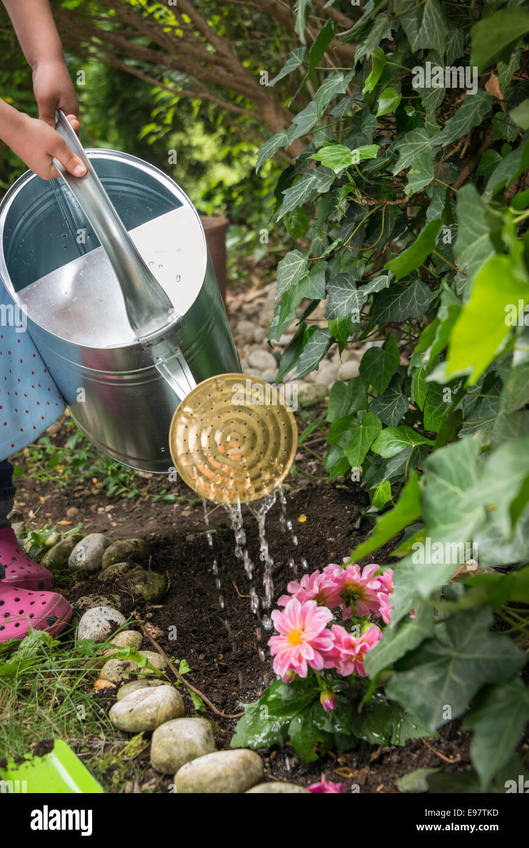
camera to the twig on soil at (185, 681) distance pls 117.8 cm
What is the distance between the camera and pixel (28, 612)? 127.8 cm
The ivy leaf at (471, 232): less than 50 cm from camera? (yes/no) no
